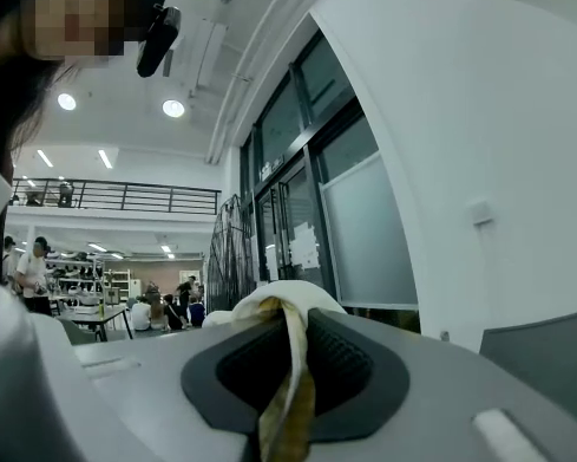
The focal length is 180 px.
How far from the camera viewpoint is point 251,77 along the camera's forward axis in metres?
2.867

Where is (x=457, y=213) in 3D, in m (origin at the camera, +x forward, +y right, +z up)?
(0.593, 0.742, 0.072)

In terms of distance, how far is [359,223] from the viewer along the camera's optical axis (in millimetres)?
1459

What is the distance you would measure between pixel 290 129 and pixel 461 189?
254.7 centimetres

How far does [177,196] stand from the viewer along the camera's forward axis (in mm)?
4361

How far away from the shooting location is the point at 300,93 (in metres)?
2.253

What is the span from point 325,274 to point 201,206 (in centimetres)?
420.0

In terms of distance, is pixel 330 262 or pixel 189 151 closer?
pixel 330 262

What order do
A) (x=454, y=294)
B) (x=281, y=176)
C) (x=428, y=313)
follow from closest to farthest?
(x=454, y=294)
(x=428, y=313)
(x=281, y=176)

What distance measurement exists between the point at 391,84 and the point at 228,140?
14.932ft

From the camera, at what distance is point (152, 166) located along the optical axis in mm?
4100

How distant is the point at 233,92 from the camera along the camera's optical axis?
3139 millimetres

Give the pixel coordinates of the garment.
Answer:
(284,399)

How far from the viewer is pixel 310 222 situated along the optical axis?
2044 millimetres

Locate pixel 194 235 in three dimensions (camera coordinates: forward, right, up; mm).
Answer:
(5027, -2796, -153)

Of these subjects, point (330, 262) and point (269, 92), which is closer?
point (330, 262)

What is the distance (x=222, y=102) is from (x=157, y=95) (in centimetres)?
157.2

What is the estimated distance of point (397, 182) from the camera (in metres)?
0.835
